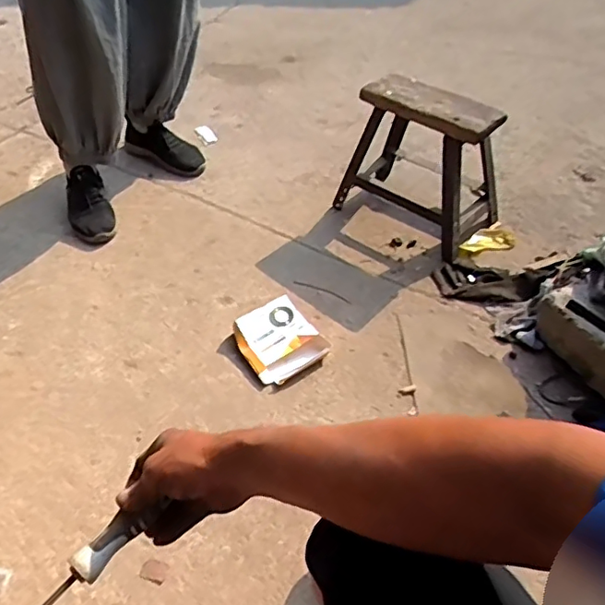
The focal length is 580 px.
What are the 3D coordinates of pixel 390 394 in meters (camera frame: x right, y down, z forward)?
(0.143, 0.149, 0.938)

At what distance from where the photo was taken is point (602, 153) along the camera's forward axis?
1.19 meters

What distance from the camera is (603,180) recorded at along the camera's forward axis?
1.17m

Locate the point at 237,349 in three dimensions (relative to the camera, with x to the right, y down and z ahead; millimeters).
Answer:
(-111, 81, 989)

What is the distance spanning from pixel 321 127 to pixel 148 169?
17.16 inches

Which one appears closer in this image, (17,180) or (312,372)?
(312,372)

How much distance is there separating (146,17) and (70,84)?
0.20 m

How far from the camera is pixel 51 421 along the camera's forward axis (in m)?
0.90

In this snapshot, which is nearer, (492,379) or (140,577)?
(140,577)

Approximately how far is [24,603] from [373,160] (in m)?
1.00

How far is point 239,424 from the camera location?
905mm

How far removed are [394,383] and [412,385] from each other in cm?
3.1

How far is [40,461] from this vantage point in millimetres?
852

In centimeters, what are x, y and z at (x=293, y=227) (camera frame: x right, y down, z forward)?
(-1.8, -15.8, 121.8)

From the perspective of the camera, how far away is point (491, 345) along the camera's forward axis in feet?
3.26

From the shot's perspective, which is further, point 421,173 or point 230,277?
point 421,173

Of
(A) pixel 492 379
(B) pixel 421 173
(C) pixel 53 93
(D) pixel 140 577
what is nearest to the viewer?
(D) pixel 140 577

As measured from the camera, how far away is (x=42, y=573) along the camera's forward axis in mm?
749

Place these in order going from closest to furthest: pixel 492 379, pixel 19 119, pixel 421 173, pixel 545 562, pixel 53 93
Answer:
1. pixel 545 562
2. pixel 492 379
3. pixel 53 93
4. pixel 421 173
5. pixel 19 119

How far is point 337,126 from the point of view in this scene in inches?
56.90

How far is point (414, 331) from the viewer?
101.7cm

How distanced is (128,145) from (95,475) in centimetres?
79.0

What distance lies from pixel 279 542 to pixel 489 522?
1.578 feet
